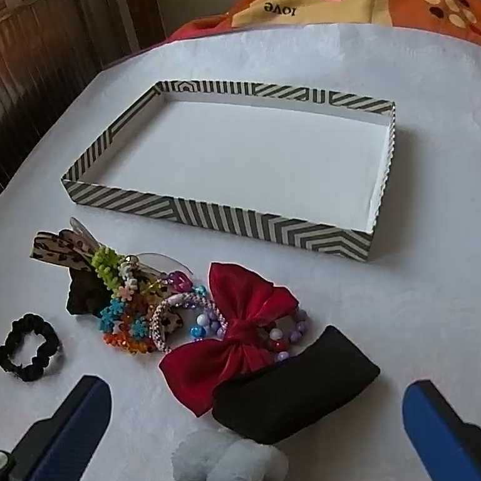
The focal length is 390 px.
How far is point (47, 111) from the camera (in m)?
0.62
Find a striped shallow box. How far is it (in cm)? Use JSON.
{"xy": [292, 232], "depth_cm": 31.8}
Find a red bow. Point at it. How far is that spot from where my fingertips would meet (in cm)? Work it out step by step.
Where the fingertips would meet: at (255, 380), depth ≈ 12.9 cm
Red bow: at (250, 302), depth ≈ 27.3 cm
Forward = object depth − fingertip depth = 27.3 − 12.9 = 14.4 cm
Right of the fingertips ≈ -0.2 cm
Down from the fingertips ≈ -1.6 cm
Total distance = √(forward² + right² + down²) = √(14.4² + (-0.2)² + (-1.6)²) = 14.5 cm
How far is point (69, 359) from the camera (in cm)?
28.9
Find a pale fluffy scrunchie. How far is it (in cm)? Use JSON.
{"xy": [237, 472], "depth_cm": 16.0}
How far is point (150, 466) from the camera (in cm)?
23.6
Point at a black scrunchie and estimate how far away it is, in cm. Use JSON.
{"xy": [31, 322], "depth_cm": 30.4}
